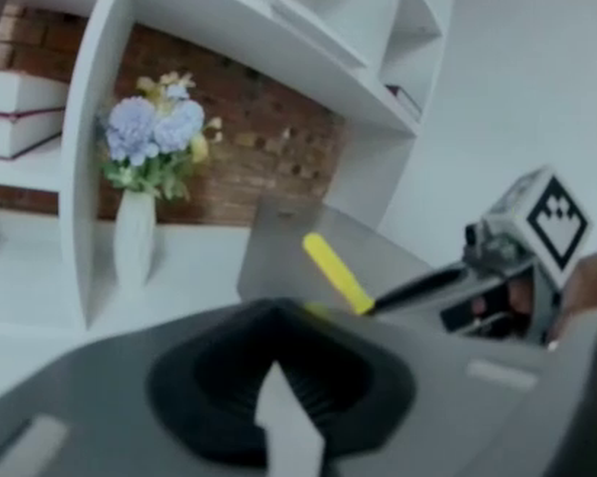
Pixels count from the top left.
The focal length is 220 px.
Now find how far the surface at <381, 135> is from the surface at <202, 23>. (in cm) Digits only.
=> 57.5
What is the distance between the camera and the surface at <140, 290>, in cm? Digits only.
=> 37.9
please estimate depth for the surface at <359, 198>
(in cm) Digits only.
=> 69.9
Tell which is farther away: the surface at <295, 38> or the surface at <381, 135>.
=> surface at <381, 135>
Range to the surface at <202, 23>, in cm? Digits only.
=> 21.6
